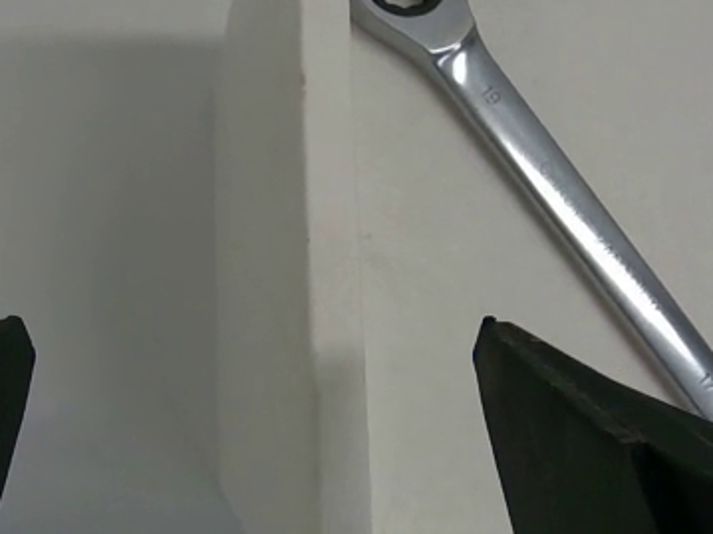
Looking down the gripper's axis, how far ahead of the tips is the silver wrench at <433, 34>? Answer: 0.119 m.
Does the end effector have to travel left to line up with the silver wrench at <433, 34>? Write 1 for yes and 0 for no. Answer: 0
